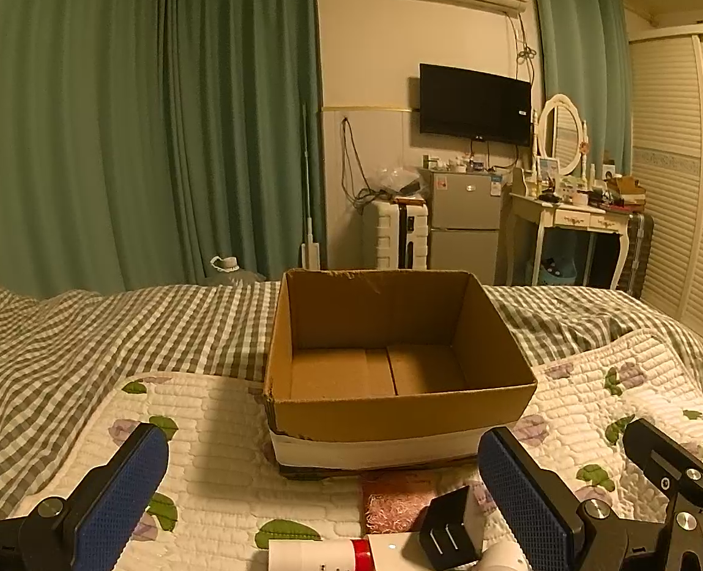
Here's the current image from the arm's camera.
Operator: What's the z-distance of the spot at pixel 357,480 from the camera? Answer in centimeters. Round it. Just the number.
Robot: 31
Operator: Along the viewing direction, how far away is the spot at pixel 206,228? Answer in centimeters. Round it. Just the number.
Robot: 224
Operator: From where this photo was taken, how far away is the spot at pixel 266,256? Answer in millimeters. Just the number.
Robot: 2328
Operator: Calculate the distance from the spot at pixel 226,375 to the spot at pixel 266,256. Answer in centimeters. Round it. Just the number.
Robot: 198
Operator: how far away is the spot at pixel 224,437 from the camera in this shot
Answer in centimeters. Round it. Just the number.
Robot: 33
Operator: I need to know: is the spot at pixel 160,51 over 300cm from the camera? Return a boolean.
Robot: False
